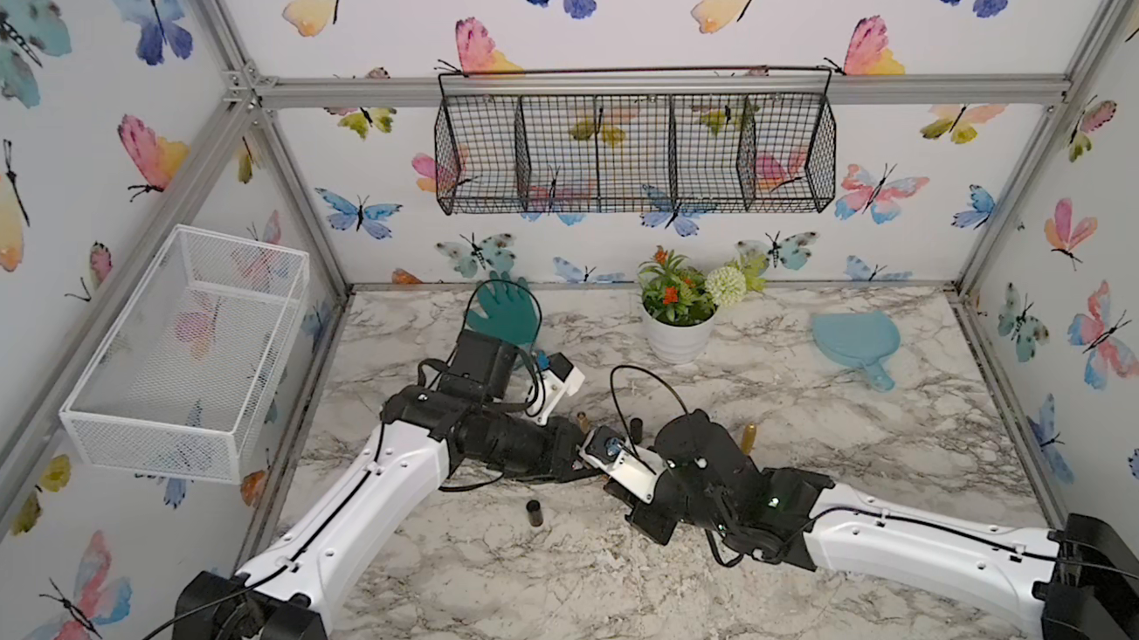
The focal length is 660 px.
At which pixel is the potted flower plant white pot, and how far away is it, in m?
(680, 302), 1.005 m
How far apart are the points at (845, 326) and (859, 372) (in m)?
0.115
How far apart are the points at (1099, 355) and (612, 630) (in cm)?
77.5
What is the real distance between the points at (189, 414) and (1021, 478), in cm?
118.4
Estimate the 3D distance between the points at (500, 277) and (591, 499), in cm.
47.8
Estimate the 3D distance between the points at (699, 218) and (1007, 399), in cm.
61.4
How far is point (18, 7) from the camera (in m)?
0.633
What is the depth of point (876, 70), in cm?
95.4
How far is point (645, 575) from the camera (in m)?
0.891
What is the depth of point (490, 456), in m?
0.679
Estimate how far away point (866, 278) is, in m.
1.275
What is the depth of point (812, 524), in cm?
55.4
